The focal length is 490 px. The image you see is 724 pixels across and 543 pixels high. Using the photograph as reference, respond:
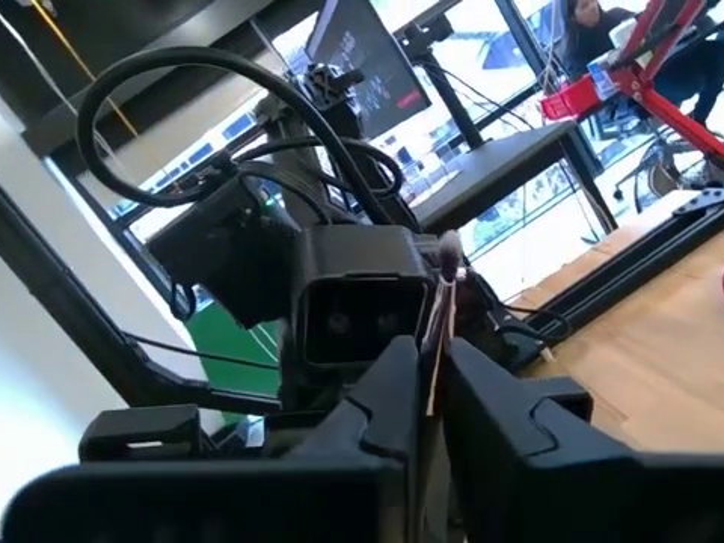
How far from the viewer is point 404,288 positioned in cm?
17.7

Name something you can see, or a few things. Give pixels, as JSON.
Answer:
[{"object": "thin reddish-wooden brush", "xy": [433, 326]}]

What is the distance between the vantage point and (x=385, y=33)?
967 millimetres

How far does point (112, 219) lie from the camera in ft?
10.607

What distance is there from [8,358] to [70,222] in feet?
2.761

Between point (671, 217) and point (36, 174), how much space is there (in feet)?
10.835

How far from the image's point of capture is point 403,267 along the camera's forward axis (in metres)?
0.175

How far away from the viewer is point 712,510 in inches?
1.34

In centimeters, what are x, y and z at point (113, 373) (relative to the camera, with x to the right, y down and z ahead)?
(-26.3, 10.8, 53.2)

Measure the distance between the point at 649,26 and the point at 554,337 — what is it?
34.6 cm

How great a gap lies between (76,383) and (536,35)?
3.596 m

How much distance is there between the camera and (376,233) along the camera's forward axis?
18.9 cm

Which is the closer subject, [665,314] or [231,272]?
[231,272]

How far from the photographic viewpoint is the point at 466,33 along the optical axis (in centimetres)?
322.5

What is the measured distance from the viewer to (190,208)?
0.225 meters

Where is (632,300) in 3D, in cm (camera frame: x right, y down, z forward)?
(33.0, 3.6, 57.7)

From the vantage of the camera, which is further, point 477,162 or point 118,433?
point 477,162

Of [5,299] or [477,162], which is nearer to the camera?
[477,162]
